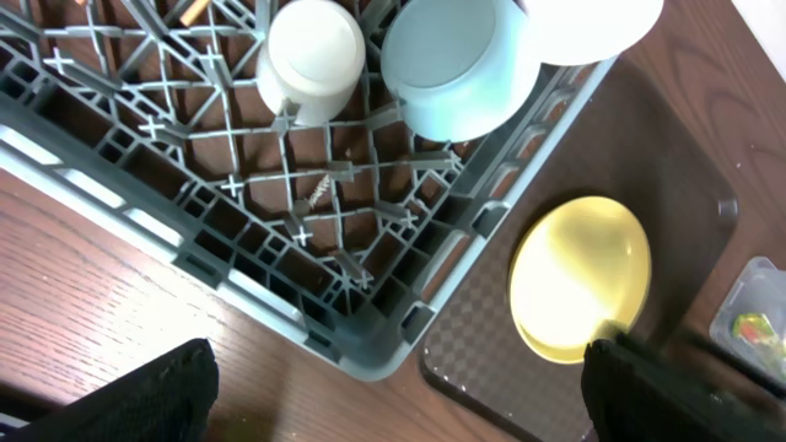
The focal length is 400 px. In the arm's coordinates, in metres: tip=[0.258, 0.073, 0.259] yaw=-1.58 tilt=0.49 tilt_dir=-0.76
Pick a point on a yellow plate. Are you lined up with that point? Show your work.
Yellow plate: pixel (580, 269)
Where the gripper would land: (291, 231)
Offset right in the picture ≈ 0.319 m
Offset up in the picture ≈ -0.054 m
Picture right, in the arm's axes = (cos(yaw), sin(yaw)) = (cos(-1.58), sin(-1.58)) = (-0.009, -1.000)
Picture up, in the arm's axes = (-sin(yaw), cos(yaw)) = (1.000, -0.009)
Move = offset right * picture right + offset up * picture up = 0.319 * (-0.009, -1.000) + (-0.054) * (1.000, -0.009) = (-0.057, -0.319) m
Target = tip + move = (0.258, 0.073) + (-0.057, -0.319) = (0.201, -0.246) m
Distance to move = sqrt((-0.057)^2 + (-0.319)^2) = 0.324 m
Lined up (within 0.02 m)? 0.324 >= 0.02, so no
